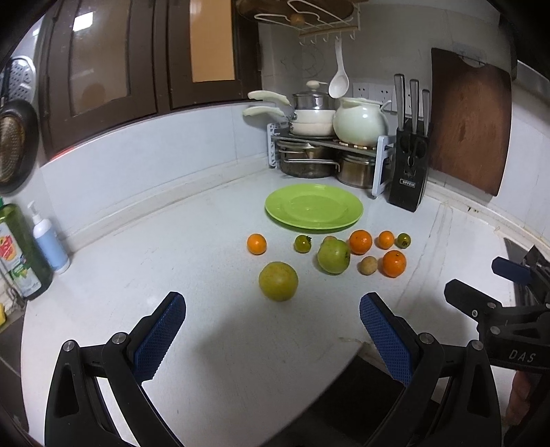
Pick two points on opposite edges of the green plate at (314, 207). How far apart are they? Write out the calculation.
True size ≈ 21.9 cm
Edges: (265, 201), (363, 213)
Size in pixels = √((363 − 265)² + (213 − 201)²) = 99 px
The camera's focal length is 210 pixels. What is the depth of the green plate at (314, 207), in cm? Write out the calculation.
Depth = focal length × true size ÷ size in pixels = 210 × 21.9 ÷ 99 = 46.5 cm
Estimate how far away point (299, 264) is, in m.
0.330
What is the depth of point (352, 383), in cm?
19.0
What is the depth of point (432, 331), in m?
0.198
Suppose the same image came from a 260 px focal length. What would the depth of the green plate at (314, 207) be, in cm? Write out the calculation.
Depth = focal length × true size ÷ size in pixels = 260 × 21.9 ÷ 99 = 57.5 cm
